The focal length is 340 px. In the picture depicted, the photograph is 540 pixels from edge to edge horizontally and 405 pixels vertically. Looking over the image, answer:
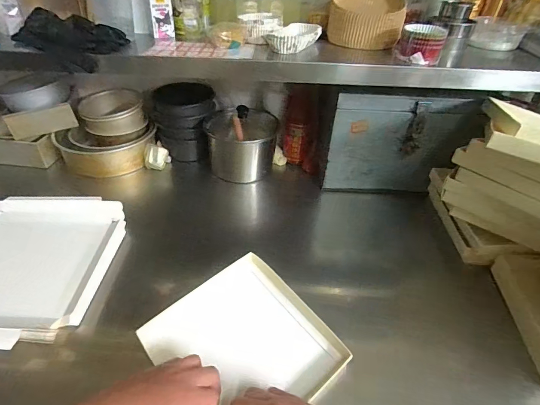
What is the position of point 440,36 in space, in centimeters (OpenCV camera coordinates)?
(30.1, -29.3, 60.6)

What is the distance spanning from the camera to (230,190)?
2.963 ft

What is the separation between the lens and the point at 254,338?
1.765ft

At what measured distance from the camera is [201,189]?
2.981ft

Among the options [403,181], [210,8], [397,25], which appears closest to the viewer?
[397,25]

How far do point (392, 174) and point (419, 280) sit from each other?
0.27m

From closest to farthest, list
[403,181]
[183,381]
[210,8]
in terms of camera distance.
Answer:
1. [183,381]
2. [210,8]
3. [403,181]

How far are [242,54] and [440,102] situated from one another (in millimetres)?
406

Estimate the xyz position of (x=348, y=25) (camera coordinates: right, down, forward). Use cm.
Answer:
(15.6, -35.6, 67.8)

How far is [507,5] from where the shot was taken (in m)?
0.77

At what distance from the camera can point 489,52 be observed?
0.74 m

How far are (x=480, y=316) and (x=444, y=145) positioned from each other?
14.22 inches

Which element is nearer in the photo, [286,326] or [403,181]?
[286,326]

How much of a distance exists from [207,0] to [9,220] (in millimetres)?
636

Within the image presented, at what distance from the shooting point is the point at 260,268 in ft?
1.92

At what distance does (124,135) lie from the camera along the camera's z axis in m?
0.85

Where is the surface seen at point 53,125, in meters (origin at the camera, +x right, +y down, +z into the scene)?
(-0.547, -0.196, 0.821)

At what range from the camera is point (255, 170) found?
866 millimetres

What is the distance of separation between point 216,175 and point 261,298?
411mm

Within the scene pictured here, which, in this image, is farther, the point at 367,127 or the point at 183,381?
the point at 367,127

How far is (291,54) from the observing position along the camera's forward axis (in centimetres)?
64.0

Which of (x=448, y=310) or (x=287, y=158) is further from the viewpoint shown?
(x=287, y=158)

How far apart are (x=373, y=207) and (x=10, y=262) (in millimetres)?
870
